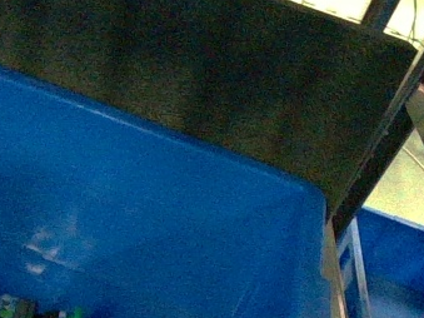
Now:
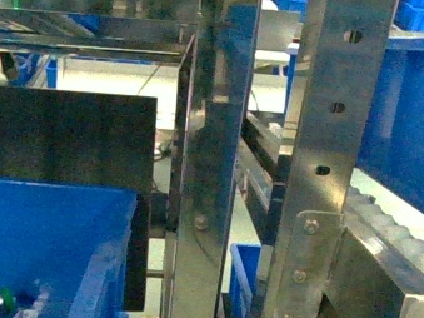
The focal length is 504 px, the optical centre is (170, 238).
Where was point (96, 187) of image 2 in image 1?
[265, 169]
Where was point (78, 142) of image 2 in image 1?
[257, 88]
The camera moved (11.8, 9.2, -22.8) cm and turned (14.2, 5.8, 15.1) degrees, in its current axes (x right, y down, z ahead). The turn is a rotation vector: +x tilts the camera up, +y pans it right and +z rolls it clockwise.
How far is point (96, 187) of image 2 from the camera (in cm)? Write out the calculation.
In image 1: (265, 169)
Lens distortion: small
Corrected for the turn = (265, 169) rotated by (-14.2, -5.8, -15.1) degrees = (208, 278)
Disparity in x = 208 − 96 = 112 px
Pixels from centre = 208 − 170 = 38 px
Depth = (focal length × move right − pixels from centre × move ahead) ÷ disparity = (504 × 11.8 − 38 × (-22.8)) ÷ 112 = (5947.2 − (-866.4)) ÷ 112 = 6813.6 ÷ 112 = 60.8 cm
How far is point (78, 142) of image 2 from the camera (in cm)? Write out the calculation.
In image 1: (257, 88)
Lens distortion: small
Corrected for the turn = (257, 88) rotated by (-14.2, -5.8, -15.1) degrees = (179, 207)
Disparity in x = 179 − 78 = 101 px
Pixels from centre = 179 − 170 = 9 px
Depth = (focal length × move right − pixels from centre × move ahead) ÷ disparity = (504 × 11.8 − 9 × (-22.8)) ÷ 101 = (5947.2 − (-205.2)) ÷ 101 = 6152.4 ÷ 101 = 60.9 cm
